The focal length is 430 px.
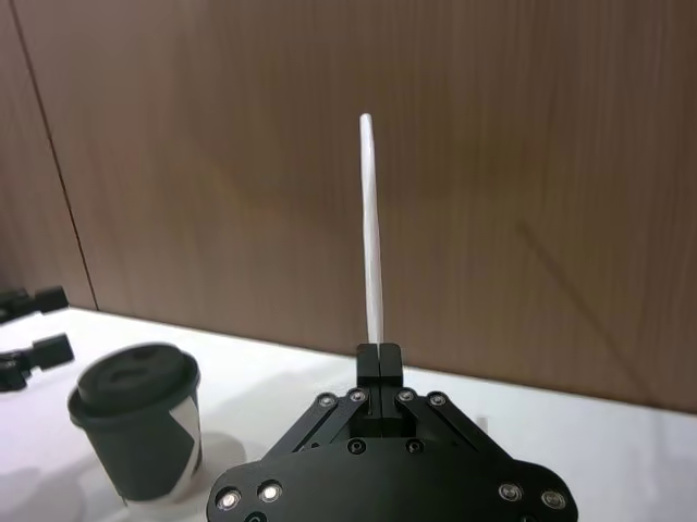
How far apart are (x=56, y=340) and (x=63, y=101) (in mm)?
387

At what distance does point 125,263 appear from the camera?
0.615 m

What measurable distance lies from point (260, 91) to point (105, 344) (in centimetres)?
38.5

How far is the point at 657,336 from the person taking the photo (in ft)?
1.245

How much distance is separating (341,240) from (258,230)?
0.343ft

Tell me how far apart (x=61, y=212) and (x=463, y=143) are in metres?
0.581

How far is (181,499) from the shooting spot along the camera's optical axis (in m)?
0.305

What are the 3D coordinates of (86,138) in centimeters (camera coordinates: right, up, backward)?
(-33.9, 15.8, -54.4)

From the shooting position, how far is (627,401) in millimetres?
413

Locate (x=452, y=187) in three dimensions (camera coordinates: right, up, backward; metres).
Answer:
(0.094, 0.068, -0.396)

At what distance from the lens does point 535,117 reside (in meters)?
0.347

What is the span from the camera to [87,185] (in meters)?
0.578

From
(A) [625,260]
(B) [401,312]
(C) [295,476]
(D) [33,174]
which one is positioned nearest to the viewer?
(C) [295,476]

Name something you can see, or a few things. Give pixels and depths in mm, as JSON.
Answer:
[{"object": "straw", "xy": [373, 240], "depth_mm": 195}]

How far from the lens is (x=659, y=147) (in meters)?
0.324

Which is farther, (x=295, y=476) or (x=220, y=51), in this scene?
(x=220, y=51)

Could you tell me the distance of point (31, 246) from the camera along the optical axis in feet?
2.250

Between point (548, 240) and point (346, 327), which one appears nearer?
point (548, 240)
